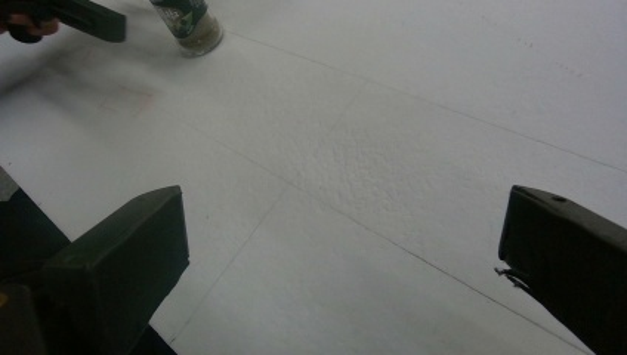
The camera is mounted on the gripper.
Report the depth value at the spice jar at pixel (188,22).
9.8 in
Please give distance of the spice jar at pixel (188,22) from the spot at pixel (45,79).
6.5 in
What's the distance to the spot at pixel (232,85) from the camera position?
9.8 in
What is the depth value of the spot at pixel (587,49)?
8.0 in
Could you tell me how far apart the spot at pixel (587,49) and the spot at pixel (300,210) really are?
8.2 in
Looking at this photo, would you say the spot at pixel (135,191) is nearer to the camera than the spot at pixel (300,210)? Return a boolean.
False
